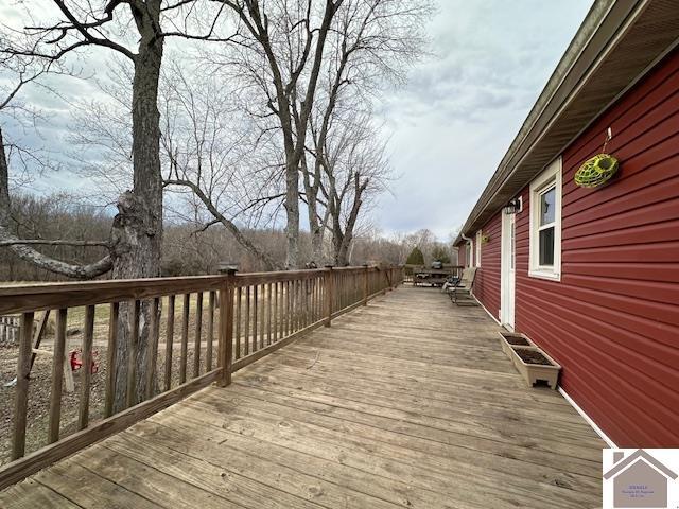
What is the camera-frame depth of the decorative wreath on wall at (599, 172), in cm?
191.6
